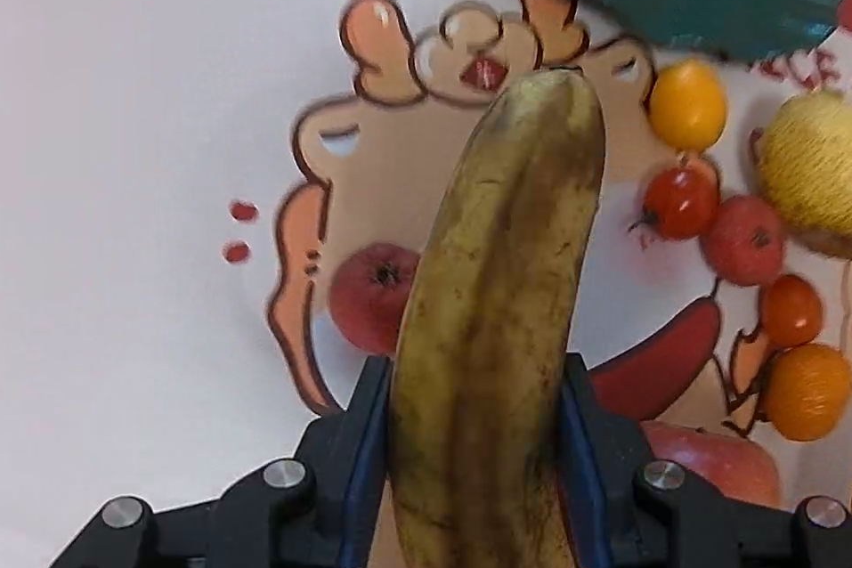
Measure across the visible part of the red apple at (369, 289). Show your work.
Real size ≈ 3.2 cm
Opposite edges: (355, 345), (382, 242)
Size in the image = √((382 - 355)² + (345 - 242)²) = 106 px
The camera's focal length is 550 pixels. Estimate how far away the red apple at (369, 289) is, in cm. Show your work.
Depth = focal length · real size / size in the image = 550 · 3.2 / 106 = 16.6 cm
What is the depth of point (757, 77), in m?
0.23
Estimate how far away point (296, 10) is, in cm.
19.6
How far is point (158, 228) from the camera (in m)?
0.17
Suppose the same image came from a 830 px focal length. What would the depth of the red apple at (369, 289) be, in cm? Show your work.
Depth = focal length · real size / size in the image = 830 · 3.2 / 106 = 25.1 cm
